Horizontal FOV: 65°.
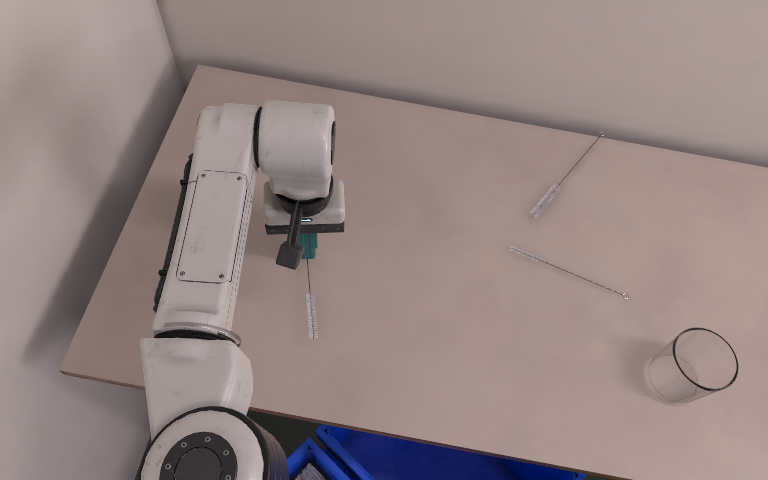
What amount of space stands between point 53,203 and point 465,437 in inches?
24.12

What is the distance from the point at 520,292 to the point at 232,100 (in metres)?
0.560

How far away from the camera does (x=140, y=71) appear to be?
3.143 ft

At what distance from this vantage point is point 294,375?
77.7 centimetres

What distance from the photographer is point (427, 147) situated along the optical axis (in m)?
0.980

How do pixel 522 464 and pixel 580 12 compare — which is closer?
pixel 580 12

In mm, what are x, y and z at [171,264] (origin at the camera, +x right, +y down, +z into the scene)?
(-185, 21, 523)

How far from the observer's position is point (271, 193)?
705 mm

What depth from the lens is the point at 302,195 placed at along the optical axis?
654 millimetres

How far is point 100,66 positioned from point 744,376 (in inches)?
38.97

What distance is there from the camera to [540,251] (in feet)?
2.948

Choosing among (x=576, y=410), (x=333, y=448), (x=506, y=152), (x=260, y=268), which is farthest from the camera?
(x=333, y=448)

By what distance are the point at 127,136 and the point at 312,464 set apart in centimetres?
71.9

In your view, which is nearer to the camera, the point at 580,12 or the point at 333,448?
the point at 580,12

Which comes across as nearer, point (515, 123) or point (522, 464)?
point (515, 123)

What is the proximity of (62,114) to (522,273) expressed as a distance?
0.659 meters

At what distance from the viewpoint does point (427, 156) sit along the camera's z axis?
971 millimetres

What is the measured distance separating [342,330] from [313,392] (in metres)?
0.092

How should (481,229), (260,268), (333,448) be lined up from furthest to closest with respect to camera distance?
(333,448) > (481,229) > (260,268)

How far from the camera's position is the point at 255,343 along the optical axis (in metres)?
0.794

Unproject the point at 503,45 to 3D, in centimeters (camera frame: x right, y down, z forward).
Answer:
(18.5, -30.1, 92.8)

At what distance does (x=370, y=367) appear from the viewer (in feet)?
2.591

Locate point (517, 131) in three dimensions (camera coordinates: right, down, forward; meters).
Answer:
(0.225, -0.183, 1.012)
